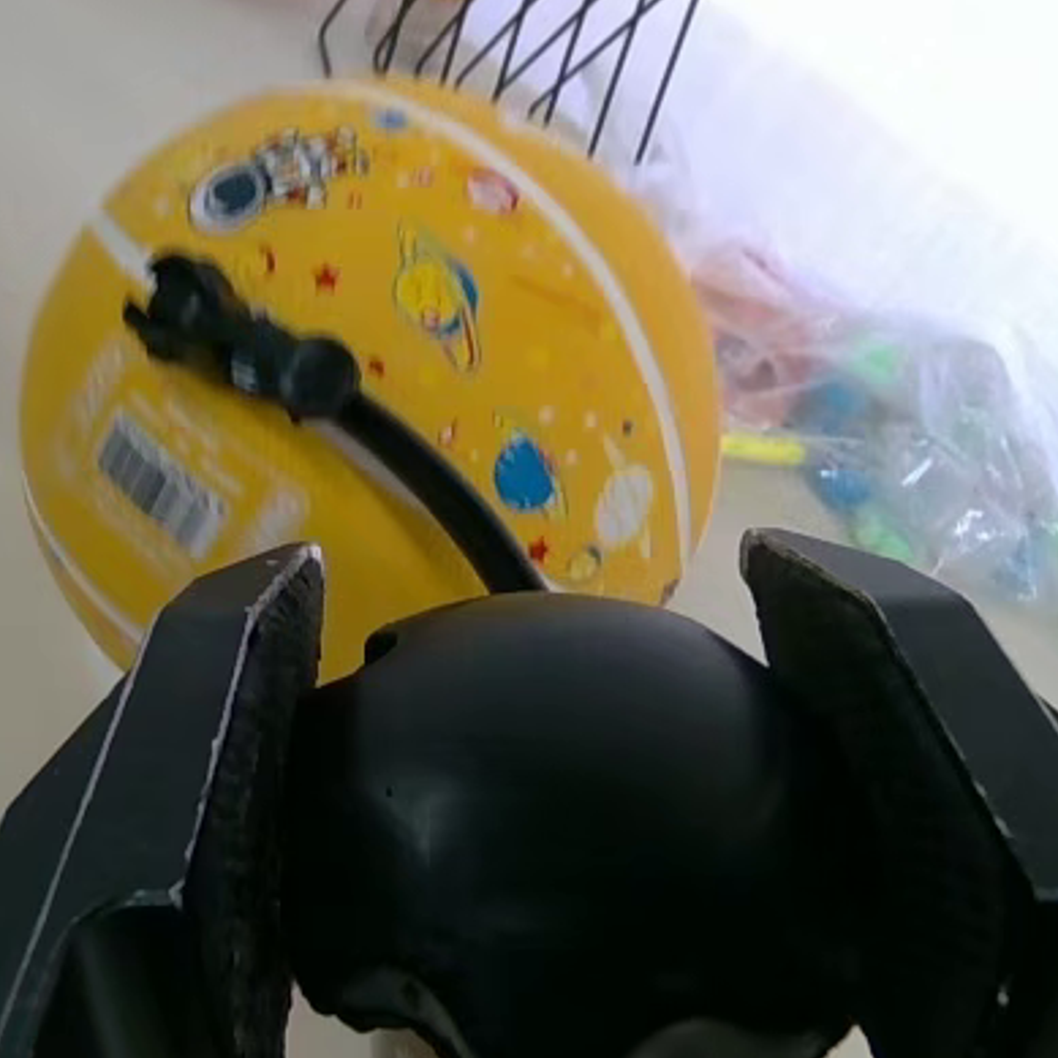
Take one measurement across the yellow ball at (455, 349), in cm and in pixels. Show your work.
True span: about 15.1 cm
Opposite edges: (21, 450), (692, 295)
Apparent span = sqrt((692 - 21)^2 + (450 - 295)^2) = 689 px
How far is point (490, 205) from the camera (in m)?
0.209
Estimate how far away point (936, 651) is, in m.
0.071
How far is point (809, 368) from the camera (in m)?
0.529
